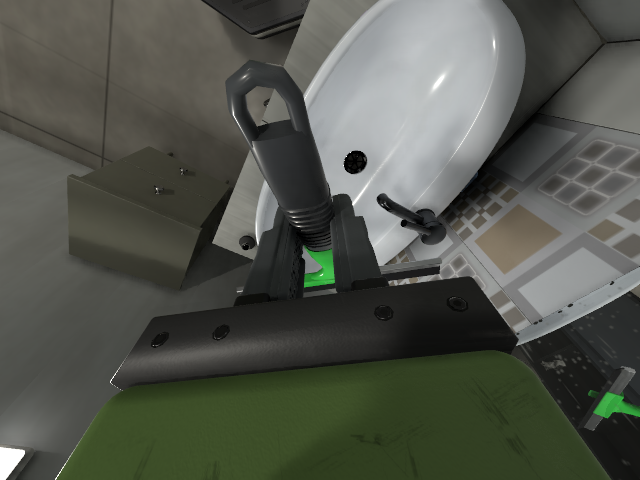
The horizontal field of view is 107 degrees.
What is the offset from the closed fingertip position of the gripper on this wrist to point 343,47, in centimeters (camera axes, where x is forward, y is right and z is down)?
(14.3, 3.1, -22.4)

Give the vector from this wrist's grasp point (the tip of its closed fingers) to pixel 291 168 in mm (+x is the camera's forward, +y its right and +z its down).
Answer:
(-74, -7, -10)

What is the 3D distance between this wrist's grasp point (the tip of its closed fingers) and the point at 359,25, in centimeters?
27.9

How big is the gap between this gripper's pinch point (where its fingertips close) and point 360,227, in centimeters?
4.9

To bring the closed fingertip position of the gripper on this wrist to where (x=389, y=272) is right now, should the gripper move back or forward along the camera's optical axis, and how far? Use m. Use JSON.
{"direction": "forward", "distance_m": 0.101}

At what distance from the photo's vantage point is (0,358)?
0.673 meters

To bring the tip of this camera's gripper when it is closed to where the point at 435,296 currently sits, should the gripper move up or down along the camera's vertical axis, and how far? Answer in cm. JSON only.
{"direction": "down", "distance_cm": 2.9}

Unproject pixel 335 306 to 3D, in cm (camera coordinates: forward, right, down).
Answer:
(6.4, 0.4, 1.8)

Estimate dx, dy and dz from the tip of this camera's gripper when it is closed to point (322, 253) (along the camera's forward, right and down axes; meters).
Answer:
(0.008, 0.004, 0.023)

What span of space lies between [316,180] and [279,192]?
0.015 metres

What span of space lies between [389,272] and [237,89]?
0.230 metres

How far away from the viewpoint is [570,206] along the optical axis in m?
0.346

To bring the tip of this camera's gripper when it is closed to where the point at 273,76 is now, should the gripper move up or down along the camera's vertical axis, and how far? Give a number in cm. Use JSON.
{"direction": "up", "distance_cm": 2.3}

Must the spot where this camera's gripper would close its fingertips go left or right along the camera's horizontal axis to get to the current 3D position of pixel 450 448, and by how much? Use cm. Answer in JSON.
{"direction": "right", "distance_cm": 2.2}

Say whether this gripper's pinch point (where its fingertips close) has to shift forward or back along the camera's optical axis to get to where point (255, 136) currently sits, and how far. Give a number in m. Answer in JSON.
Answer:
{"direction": "back", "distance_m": 0.084}

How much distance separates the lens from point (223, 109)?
116.0 centimetres

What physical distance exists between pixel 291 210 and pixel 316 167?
27 mm

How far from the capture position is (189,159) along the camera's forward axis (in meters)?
1.299

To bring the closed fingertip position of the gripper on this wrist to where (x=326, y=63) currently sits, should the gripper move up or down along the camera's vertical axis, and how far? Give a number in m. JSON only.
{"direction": "up", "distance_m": 0.211}

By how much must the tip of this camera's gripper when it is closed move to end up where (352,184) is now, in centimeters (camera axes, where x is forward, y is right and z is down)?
(37.5, 7.4, -10.8)
